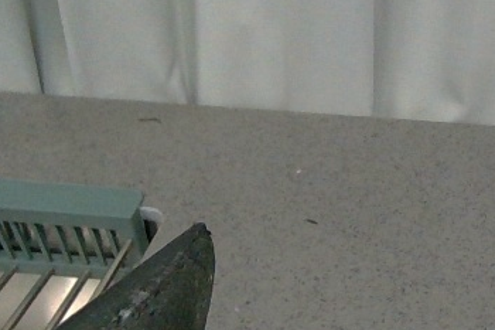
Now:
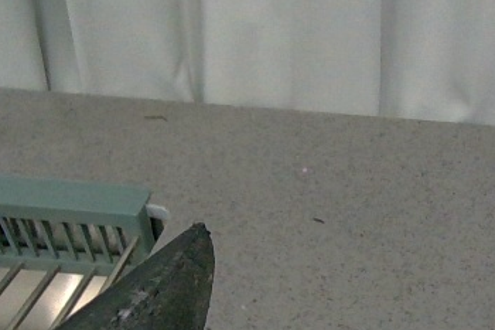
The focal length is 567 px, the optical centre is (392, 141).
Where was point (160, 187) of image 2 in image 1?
[153, 189]
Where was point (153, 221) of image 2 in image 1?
[147, 223]
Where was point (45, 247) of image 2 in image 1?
[39, 250]
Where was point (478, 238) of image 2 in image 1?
[472, 238]
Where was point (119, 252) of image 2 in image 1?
[113, 255]
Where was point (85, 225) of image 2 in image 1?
[79, 228]
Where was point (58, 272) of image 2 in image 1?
[52, 275]
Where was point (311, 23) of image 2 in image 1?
[304, 24]
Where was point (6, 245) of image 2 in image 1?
out of view
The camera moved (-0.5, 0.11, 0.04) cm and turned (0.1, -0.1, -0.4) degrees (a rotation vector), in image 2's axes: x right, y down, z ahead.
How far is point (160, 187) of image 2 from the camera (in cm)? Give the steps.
Same point in image 1: (153, 189)
Lens distortion: small
Corrected for the turn = (153, 189) rotated by (-0.1, 0.1, 0.4) degrees = (154, 188)
Shift in x = 154 − 160 = -6 px, too small to triangulate
Depth by eye ≈ 52.5 cm
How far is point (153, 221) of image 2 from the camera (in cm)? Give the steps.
Same point in image 1: (147, 223)
Lens distortion: small
Corrected for the turn = (147, 223) rotated by (-0.1, 0.1, 0.4) degrees = (148, 222)
Shift in x = 148 − 153 = -5 px, too small to triangulate
Depth by eye ≈ 49.9 cm
